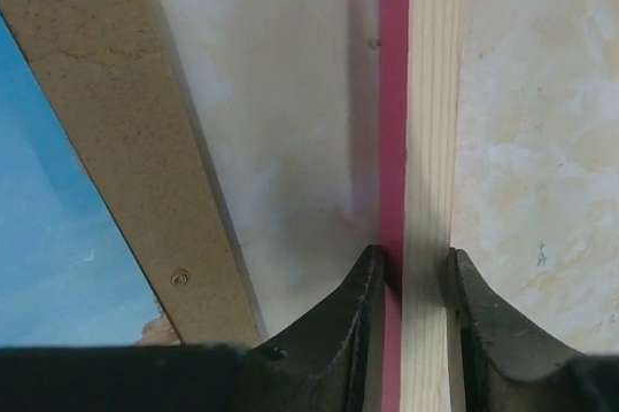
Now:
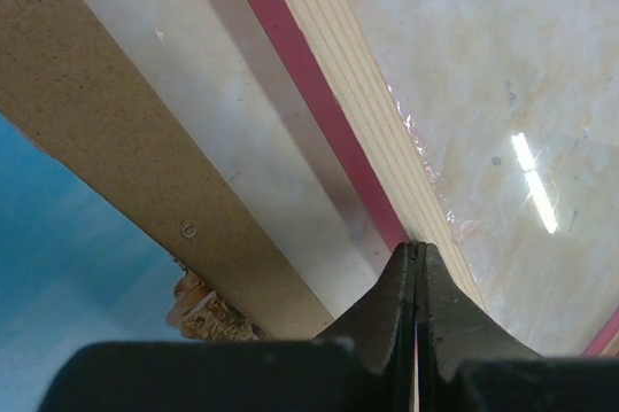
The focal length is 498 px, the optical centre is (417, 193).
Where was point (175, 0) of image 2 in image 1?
[248, 86]
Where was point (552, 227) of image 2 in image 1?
hidden
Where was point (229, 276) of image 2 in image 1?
[199, 331]
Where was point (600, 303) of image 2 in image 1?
out of view
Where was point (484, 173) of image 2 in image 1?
hidden
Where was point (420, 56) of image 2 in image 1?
[459, 194]
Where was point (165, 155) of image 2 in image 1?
[186, 209]
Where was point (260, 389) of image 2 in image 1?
on the gripper
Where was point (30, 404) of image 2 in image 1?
out of view
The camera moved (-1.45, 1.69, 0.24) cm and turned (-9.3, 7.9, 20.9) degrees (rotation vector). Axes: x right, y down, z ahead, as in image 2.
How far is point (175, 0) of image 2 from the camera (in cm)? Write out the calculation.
Match in image 1: (248, 86)
Lens distortion: small
Without the rotation = (248, 86) rotated by (9.3, -7.9, -20.9) degrees = (113, 79)
Shift in y = 79 - 0 = 79 px
Pixels from centre = 79 - 193 = -114 px
Depth = (focal length · move down - pixels from centre · move ahead) / shift = (498 · 1.69 - (-114) · 0.24) / 79 = (841.62 - (-27.36)) / 79 = 868.98 / 79 = 11.0 cm
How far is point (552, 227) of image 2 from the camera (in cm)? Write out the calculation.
Match in image 1: hidden, so can't triangulate
Depth by eye ≈ 22.7 cm
